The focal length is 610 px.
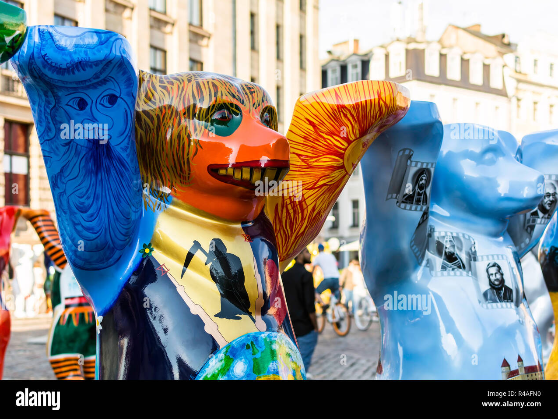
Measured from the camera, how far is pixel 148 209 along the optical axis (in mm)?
1999

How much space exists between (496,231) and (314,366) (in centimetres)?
476

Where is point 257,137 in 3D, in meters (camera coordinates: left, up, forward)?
(0.07, 0.23, 1.93)

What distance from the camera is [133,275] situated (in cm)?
195

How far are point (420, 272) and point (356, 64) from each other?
41.3ft

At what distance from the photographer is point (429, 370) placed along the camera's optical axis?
258 cm

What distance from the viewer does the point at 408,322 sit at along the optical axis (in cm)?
267

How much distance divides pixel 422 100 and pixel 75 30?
58.3 inches

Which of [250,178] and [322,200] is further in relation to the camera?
[322,200]

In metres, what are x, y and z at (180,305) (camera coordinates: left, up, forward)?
(0.31, -0.30, 1.91)

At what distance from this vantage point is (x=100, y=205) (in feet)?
6.26

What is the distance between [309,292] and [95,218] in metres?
3.51

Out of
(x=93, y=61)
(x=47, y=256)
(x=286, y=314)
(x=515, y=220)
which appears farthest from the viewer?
(x=47, y=256)

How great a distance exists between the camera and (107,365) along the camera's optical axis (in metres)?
1.94

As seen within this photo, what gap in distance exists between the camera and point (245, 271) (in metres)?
1.99

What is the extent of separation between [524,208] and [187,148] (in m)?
1.62

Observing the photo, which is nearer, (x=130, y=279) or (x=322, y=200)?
(x=130, y=279)

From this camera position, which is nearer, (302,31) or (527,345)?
(527,345)

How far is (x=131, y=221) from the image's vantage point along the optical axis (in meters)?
1.95

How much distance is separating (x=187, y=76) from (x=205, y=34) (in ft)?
47.9

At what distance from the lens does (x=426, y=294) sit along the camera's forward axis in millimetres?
2669

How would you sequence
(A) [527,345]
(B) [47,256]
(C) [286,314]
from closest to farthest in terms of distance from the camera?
(C) [286,314], (A) [527,345], (B) [47,256]

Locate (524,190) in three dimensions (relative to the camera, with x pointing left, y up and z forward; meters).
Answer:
(-1.10, 0.08, 2.72)
